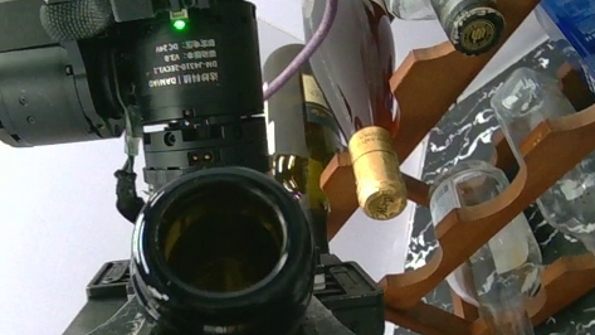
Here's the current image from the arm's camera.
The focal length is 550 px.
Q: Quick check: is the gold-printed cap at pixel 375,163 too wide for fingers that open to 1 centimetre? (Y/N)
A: Y
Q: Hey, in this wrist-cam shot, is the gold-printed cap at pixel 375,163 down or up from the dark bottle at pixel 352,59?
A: Down
